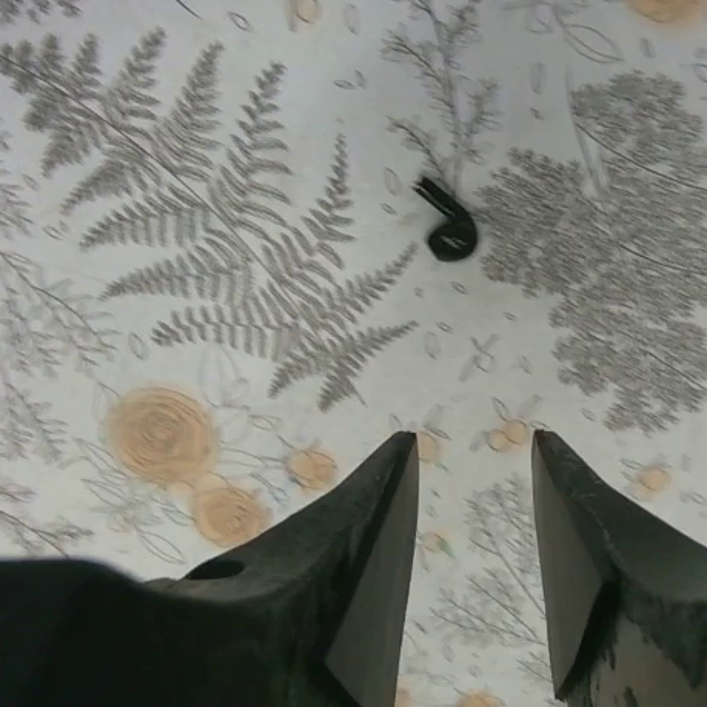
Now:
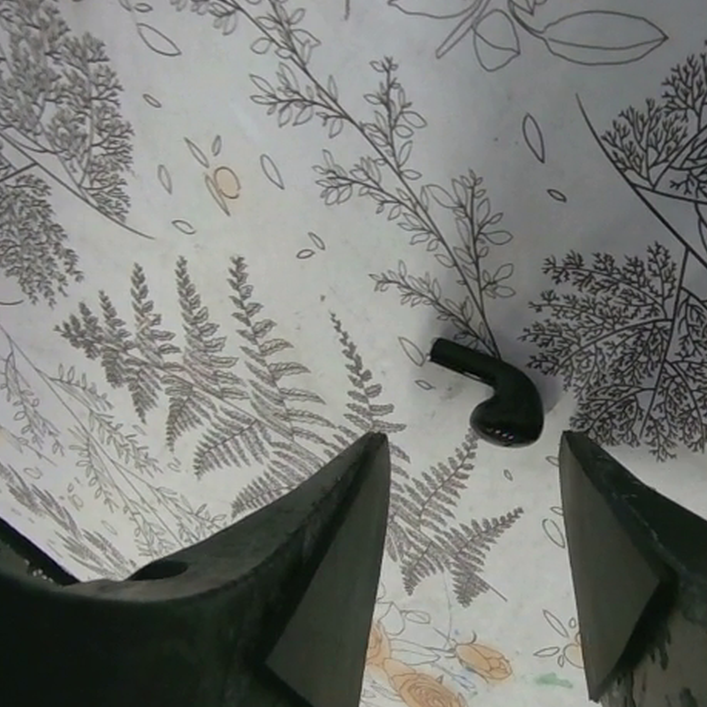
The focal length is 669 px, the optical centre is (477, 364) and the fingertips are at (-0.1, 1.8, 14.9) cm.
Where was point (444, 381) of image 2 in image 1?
[405, 209]
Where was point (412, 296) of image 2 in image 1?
[412, 142]
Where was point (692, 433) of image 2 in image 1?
[550, 281]
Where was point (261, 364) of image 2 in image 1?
[244, 155]
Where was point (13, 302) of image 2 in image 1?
out of view
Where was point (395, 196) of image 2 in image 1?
[436, 73]
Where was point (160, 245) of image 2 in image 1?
[203, 25]
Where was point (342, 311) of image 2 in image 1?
[351, 136]
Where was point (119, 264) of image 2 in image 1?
[138, 21]
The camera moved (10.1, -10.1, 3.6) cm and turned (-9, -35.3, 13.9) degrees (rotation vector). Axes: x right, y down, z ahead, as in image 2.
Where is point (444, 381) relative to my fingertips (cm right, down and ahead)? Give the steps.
Match in image 1: (405, 209)
Lens distortion: small
Without the rotation = (405, 209) rotated by (9, 35.3, -13.9) degrees = (794, 34)
Disparity in x = 794 - 444 = 350 px
Pixels from centre = 794 - 477 = 317 px
Depth = (focal length · move right - pixels from centre · move ahead) / disparity = (669 · 10.1 - 317 · 3.6) / 350 = (6756.9 - 1141.2) / 350 = 5615.7 / 350 = 16.0 cm
Right of the camera = (x - centre x) · depth / focal length = (444 - 477) · 16.0 / 669 = -0.8 cm
Down from the camera = (y - centre y) · depth / focal length = (381 - 364) · 16.0 / 669 = 0.4 cm
Offset = (right, down, depth) - fingertips = (-0.8, 0.4, 16.0) - (-0.1, 1.8, 14.9) = (-0.7, -1.4, 1.1) cm
Would closing now pinch that exact spot? no
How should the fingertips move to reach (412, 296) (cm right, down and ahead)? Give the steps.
Match in image 1: (412, 142)
Lens distortion: small
Without the rotation = (412, 142) rotated by (9, 35.3, -13.9) degrees = (784, -50)
Disparity in x = 784 - 412 = 372 px
Pixels from centre = 784 - 477 = 307 px
Depth = (focal length · move right - pixels from centre · move ahead) / disparity = (669 · 10.1 - 307 · 3.6) / 372 = (6756.9 - 1105.2) / 372 = 5651.7 / 372 = 15.2 cm
Right of the camera = (x - centre x) · depth / focal length = (412 - 477) · 15.2 / 669 = -1.5 cm
Down from the camera = (y - centre y) · depth / focal length = (296 - 364) · 15.2 / 669 = -1.5 cm
Offset = (right, down, depth) - fingertips = (-1.5, -1.5, 15.2) - (-0.1, 1.8, 14.9) = (-1.4, -3.3, 0.3) cm
Would closing now pinch that exact spot? no
